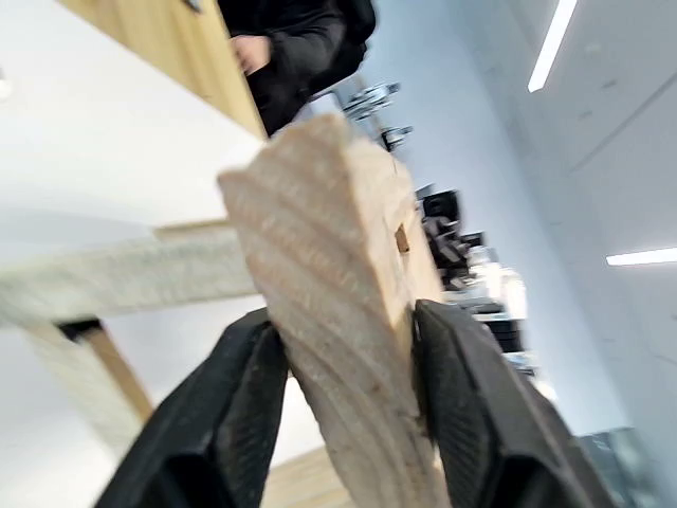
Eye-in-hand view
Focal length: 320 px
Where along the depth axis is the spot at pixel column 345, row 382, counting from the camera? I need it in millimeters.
The camera is 79 millimeters from the spot at pixel column 345, row 382.
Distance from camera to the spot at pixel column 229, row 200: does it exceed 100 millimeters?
nope
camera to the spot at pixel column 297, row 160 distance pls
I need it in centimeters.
6.6 centimeters.
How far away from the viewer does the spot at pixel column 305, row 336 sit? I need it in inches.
It's 3.0 inches away.
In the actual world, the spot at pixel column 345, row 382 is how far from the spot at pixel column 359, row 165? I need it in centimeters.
My estimate is 5.1 centimeters.
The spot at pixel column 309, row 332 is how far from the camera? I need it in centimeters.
The depth is 7.7 centimeters.
